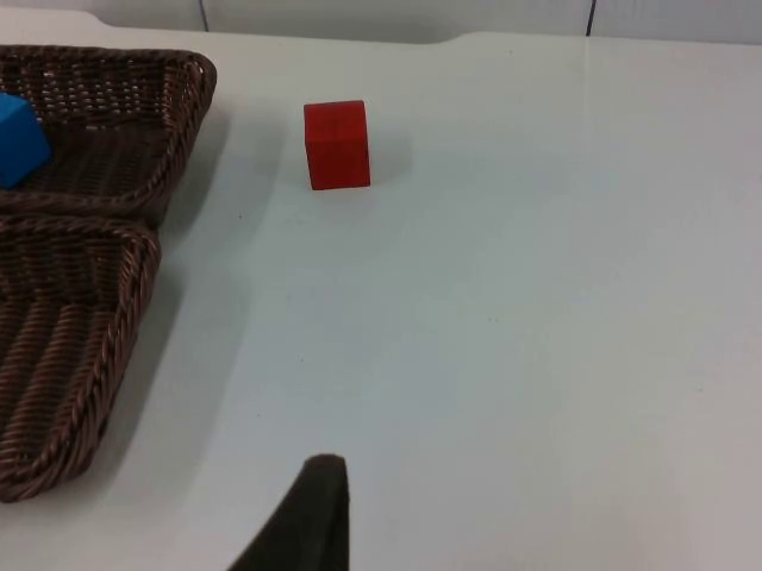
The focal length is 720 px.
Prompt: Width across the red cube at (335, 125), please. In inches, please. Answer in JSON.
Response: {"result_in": 2}

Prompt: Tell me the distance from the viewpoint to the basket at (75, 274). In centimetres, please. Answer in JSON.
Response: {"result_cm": 49}

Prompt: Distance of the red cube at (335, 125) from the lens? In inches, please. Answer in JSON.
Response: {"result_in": 22}

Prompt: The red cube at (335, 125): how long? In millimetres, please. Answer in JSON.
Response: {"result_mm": 66}

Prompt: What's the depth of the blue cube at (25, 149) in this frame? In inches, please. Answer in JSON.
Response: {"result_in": 22}

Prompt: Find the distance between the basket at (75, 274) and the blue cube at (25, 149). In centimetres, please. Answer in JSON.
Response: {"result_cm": 15}

